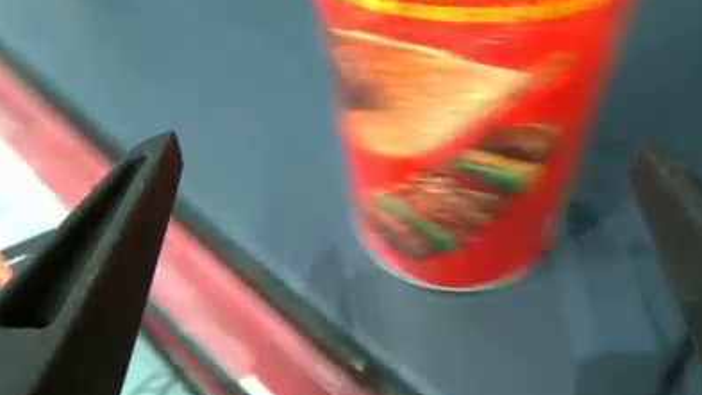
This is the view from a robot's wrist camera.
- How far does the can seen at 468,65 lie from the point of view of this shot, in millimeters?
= 117
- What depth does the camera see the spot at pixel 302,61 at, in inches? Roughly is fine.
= 11
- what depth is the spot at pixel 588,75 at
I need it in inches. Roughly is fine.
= 5
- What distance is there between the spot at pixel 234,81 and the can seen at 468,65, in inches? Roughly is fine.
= 7
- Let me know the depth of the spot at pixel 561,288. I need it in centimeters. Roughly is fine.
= 19
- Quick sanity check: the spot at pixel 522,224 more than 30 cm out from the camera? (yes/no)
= No.
